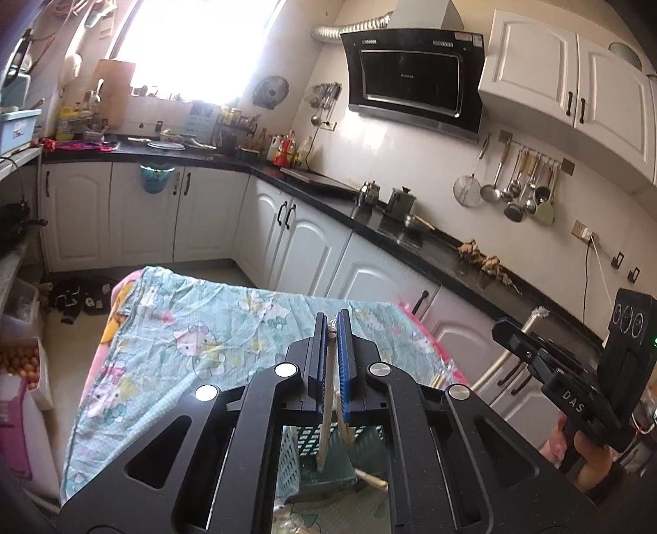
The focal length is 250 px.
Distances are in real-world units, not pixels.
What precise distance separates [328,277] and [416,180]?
2.470 feet

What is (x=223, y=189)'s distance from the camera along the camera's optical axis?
1328 mm

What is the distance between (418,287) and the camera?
0.787 meters

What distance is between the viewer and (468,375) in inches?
26.38

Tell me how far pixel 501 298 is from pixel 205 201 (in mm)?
1477

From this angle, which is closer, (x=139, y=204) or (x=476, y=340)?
(x=476, y=340)

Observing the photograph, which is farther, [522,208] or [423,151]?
[423,151]

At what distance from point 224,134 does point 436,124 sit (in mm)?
1403

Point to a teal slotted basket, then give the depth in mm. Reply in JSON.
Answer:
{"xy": [294, 460], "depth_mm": 185}

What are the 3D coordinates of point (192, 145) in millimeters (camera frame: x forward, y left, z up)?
(1373, 893, 766)

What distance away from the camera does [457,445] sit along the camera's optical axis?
0.050 m

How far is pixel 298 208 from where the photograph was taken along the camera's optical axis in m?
1.149

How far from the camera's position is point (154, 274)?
0.479m

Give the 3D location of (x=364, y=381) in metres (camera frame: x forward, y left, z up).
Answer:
(0.081, -0.013, -0.042)

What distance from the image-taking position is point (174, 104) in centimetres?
124.2

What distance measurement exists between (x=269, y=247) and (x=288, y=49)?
5.480 feet

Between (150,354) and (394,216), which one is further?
(394,216)

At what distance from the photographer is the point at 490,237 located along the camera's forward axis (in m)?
1.061
